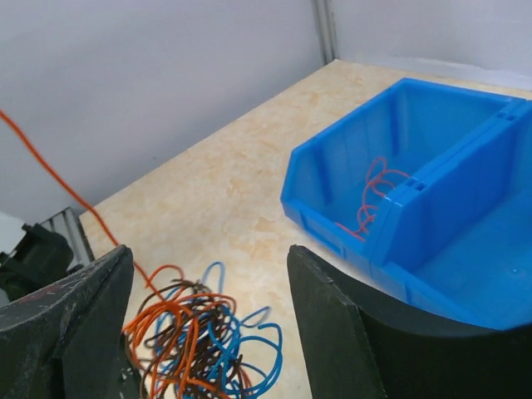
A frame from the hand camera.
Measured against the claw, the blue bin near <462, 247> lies right.
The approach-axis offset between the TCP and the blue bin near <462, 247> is 13.5 cm.
